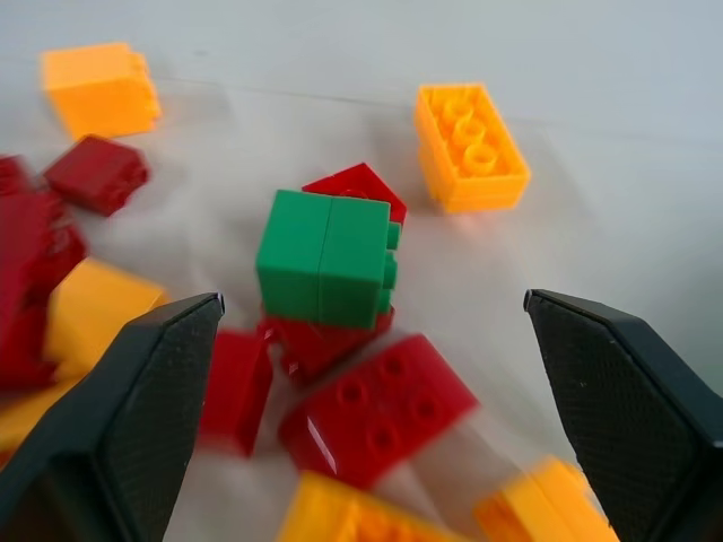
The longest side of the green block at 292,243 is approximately 4.0 cm.
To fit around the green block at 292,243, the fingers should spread 1.8 cm.
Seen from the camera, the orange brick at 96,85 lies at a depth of 18.5 cm.
